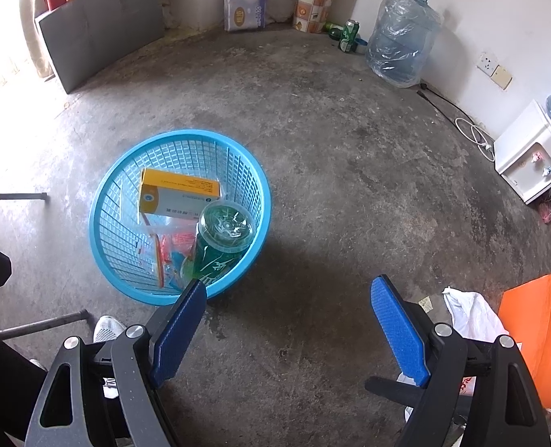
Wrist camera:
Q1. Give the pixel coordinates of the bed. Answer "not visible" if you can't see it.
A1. not visible

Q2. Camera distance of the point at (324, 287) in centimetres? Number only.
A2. 48.2

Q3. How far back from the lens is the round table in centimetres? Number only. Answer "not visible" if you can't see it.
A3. not visible

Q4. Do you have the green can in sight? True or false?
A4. True

